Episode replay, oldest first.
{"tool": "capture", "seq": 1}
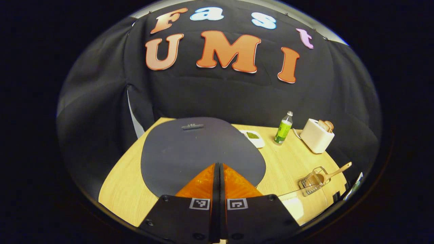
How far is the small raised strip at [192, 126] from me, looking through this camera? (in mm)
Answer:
252 millimeters
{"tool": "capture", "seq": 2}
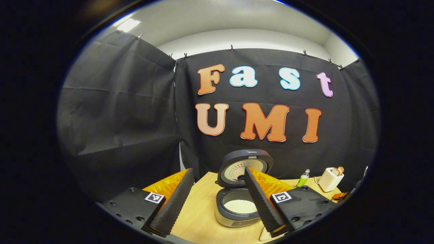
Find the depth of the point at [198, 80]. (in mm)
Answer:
993 millimeters
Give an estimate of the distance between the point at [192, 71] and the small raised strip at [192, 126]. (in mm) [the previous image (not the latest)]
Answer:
518 millimeters
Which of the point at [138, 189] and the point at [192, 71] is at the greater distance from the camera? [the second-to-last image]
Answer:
the point at [192, 71]
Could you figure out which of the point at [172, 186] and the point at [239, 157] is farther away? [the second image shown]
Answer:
the point at [239, 157]
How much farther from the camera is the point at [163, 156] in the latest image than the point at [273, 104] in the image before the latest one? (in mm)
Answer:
228 millimeters
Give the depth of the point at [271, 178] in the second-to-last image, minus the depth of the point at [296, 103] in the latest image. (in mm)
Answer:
-373 millimeters
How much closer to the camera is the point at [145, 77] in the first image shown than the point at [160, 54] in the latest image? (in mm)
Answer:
115 millimeters
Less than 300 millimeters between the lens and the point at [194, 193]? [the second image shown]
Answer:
no
